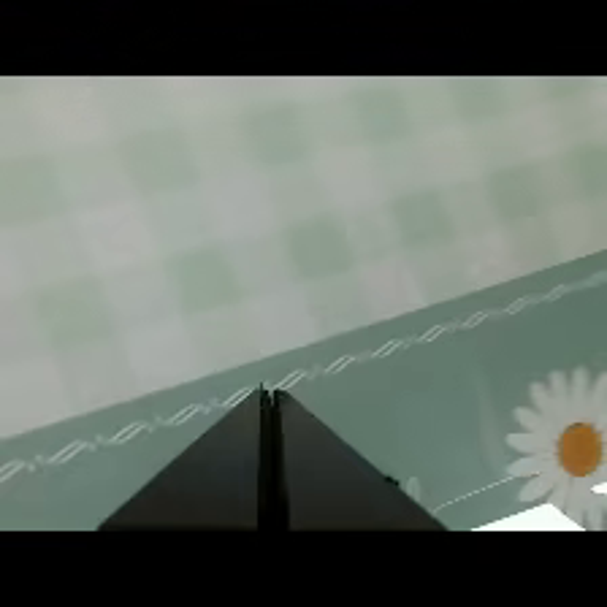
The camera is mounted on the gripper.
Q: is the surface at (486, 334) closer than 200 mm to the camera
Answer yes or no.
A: no
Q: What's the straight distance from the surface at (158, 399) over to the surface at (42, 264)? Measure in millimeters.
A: 104 mm
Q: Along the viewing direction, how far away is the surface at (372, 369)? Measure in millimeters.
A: 432 mm
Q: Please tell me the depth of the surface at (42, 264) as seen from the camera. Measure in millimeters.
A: 376 mm
